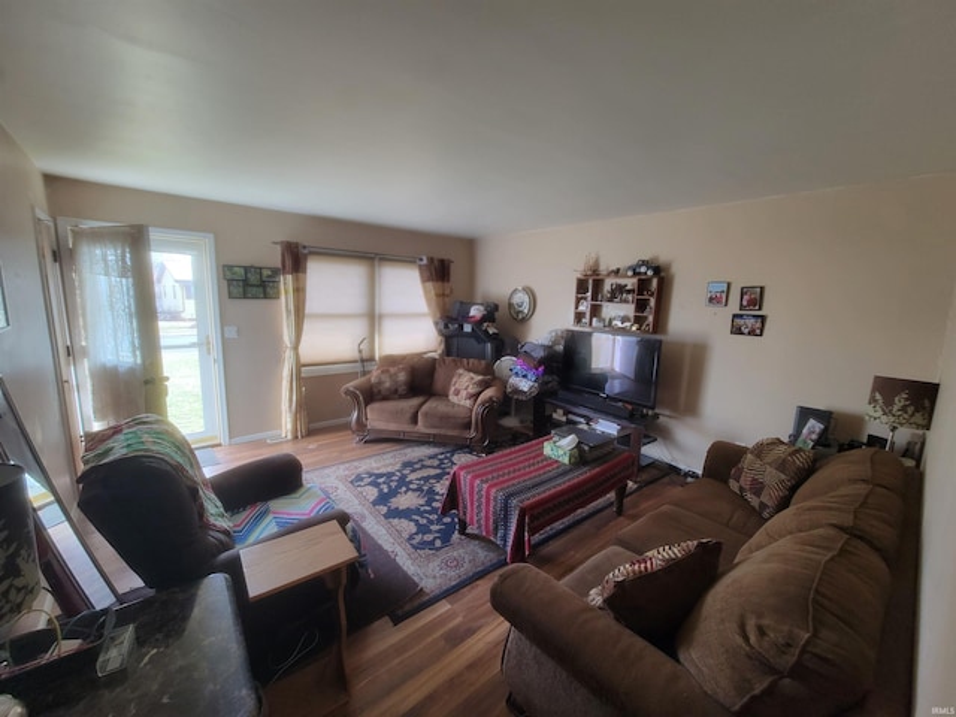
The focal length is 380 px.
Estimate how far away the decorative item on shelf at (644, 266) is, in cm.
342.1
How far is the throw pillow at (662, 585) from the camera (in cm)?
106.8
